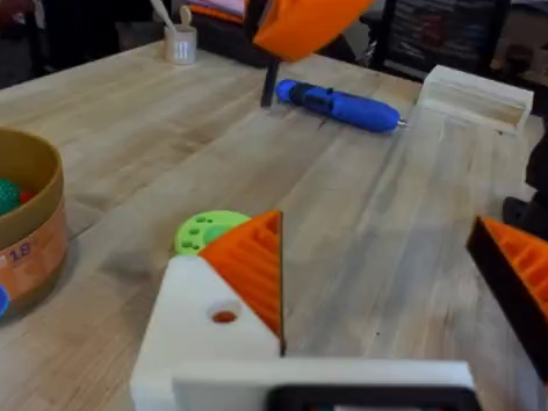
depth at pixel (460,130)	72.4 cm
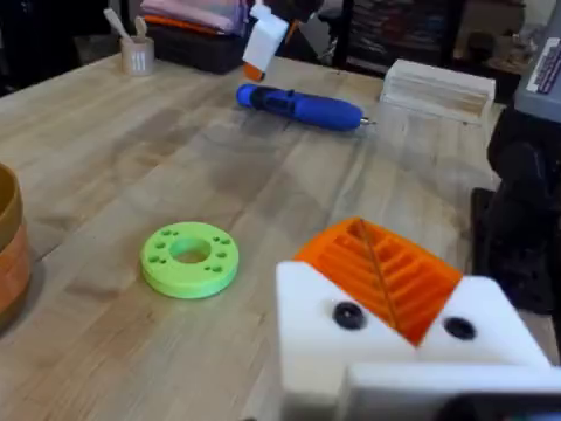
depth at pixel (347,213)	49.5 cm
